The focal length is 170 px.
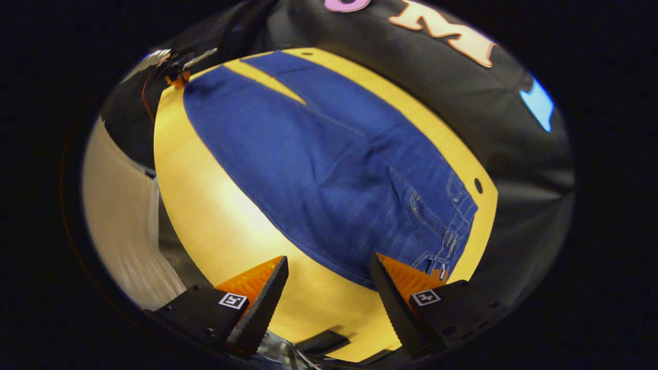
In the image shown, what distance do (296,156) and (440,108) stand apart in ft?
1.75

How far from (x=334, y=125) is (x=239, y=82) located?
29.9 cm

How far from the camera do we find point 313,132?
26.3cm

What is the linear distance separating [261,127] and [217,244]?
8.61 inches

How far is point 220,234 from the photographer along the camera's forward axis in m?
0.18

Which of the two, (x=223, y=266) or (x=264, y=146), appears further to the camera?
(x=264, y=146)

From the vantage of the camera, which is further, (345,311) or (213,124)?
(213,124)

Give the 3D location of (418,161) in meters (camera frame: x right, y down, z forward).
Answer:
(0.180, -0.064, 0.298)

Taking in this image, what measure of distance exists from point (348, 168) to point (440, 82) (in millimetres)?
493

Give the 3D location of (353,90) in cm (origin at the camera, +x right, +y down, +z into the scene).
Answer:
(6.1, -28.5, 35.3)

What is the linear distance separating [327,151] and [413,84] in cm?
48.1

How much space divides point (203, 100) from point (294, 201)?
362mm

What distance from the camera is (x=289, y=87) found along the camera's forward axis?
311 millimetres

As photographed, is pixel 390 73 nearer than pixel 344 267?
No

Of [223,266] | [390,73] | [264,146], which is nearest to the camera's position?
[223,266]

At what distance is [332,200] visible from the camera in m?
0.22

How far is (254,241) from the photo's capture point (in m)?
0.18

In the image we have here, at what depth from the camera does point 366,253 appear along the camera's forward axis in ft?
0.65

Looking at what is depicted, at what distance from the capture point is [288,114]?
27.2 centimetres

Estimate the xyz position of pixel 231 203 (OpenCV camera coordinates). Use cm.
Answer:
(-13.2, 2.2, 19.6)

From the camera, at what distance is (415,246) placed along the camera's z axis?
21.0 centimetres

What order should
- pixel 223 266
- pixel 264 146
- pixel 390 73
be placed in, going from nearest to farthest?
pixel 223 266 → pixel 264 146 → pixel 390 73

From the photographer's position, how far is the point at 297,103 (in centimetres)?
29.0
